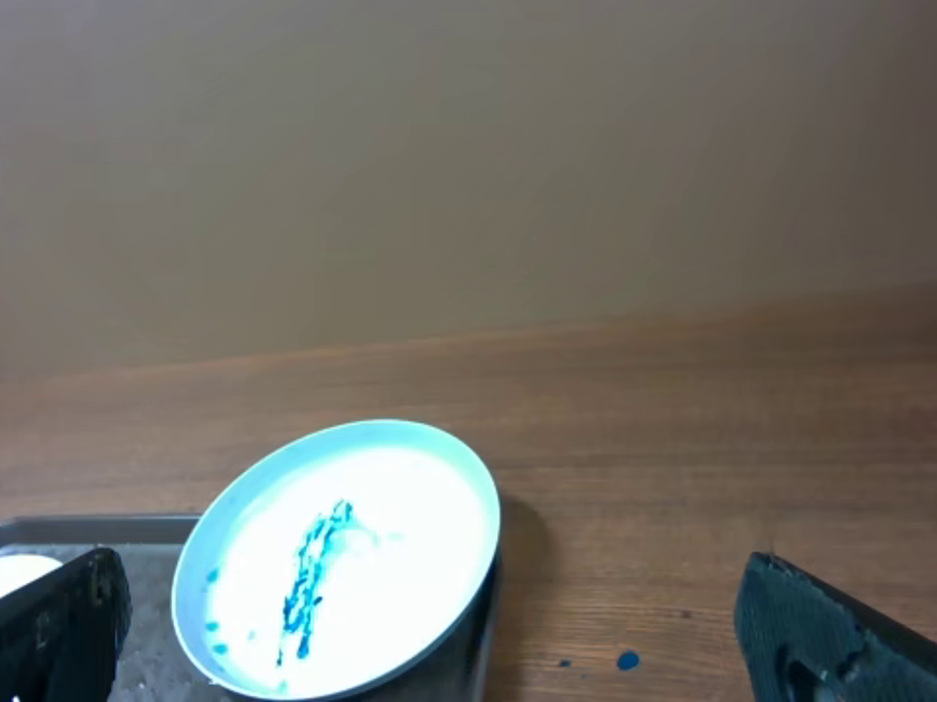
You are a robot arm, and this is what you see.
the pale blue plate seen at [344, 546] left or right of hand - left
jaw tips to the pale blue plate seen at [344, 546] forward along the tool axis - 21.3 cm
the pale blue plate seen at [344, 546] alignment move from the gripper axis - 5.3 cm left, 18.5 cm down
